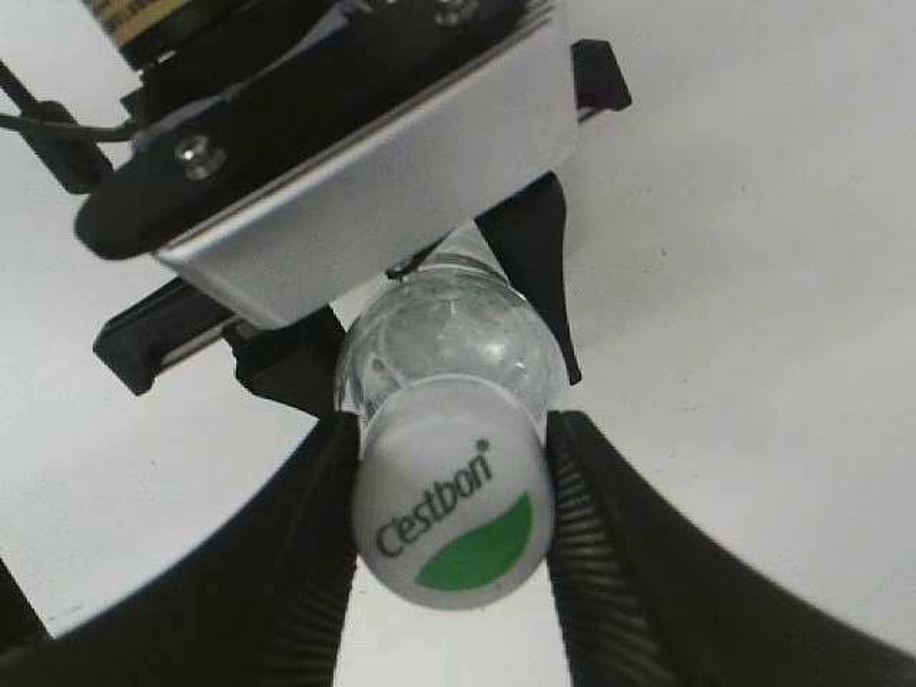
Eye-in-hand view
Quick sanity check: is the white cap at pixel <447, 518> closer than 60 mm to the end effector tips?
yes
